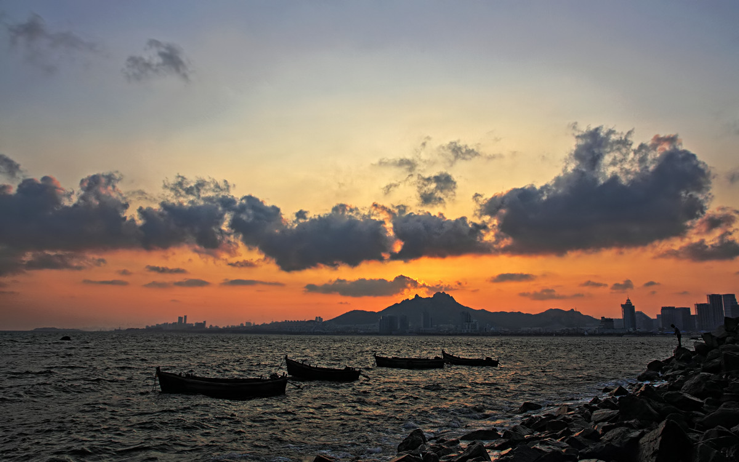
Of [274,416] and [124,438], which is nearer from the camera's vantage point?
[124,438]

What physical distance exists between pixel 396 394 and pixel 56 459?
30.1 metres

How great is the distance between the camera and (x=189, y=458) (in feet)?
77.1

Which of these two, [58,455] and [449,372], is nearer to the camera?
[58,455]

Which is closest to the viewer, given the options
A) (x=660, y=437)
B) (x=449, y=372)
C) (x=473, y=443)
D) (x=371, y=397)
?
(x=660, y=437)

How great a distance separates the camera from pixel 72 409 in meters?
36.2

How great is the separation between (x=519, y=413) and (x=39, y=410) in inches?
1486

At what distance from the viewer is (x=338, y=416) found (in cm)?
3431

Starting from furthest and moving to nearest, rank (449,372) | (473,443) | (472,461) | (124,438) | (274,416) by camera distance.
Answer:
1. (449,372)
2. (274,416)
3. (124,438)
4. (473,443)
5. (472,461)

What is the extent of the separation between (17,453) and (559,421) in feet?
93.7

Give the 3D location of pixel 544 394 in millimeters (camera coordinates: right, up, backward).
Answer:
(17531, -16330, -44969)

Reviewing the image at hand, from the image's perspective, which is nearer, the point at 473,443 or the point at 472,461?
the point at 472,461

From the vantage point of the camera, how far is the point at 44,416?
33375mm

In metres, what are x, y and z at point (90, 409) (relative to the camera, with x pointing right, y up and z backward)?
(-22.41, -14.33, -36.06)

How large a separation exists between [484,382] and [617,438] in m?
43.5

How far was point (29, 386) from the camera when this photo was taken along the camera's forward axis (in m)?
48.2

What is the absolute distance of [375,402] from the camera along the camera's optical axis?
4100cm

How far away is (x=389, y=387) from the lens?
51688mm

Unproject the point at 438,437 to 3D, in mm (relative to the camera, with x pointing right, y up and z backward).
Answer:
(3996, -11900, -25922)

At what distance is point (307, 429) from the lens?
30.2 meters

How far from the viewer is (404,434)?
2803cm

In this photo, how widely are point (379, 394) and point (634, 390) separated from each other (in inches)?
909

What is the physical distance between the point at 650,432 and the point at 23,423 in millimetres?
37558
